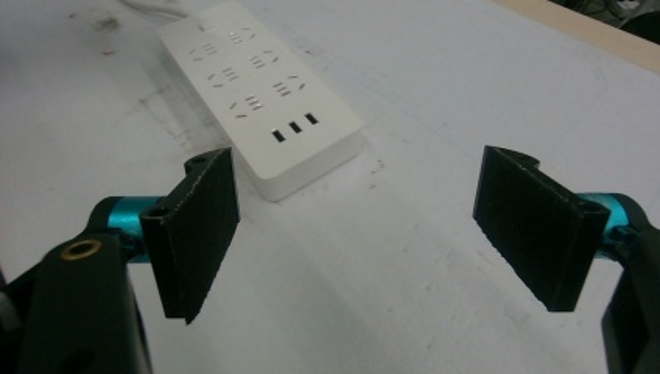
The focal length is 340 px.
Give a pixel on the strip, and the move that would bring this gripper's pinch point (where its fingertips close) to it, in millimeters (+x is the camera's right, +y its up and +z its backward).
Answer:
[260, 97], offset (-61, 78, -147)

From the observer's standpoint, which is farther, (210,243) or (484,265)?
(484,265)

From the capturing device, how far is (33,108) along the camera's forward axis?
30.7 centimetres

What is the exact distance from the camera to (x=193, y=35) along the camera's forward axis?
30.9 cm

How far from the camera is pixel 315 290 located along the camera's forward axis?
0.21 meters

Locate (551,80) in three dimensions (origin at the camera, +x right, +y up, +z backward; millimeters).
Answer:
(198, 95, -297)

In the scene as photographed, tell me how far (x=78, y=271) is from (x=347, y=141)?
19.3 centimetres

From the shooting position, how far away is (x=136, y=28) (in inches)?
14.50

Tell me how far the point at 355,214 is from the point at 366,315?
0.223 ft

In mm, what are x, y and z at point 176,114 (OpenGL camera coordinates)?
(-133, 64, -295)

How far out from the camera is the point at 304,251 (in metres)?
0.22

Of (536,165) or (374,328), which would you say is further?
(374,328)

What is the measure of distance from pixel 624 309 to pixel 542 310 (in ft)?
0.49

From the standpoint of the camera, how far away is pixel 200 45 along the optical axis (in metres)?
0.30

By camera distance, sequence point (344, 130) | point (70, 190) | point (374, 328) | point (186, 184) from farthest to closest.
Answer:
point (70, 190), point (344, 130), point (374, 328), point (186, 184)

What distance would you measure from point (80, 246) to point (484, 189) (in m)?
0.11

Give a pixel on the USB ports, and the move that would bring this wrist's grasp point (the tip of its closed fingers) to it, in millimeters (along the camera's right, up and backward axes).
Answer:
(296,127), offset (-32, 52, -129)

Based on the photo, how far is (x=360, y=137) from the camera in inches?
9.74

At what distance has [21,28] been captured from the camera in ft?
1.23
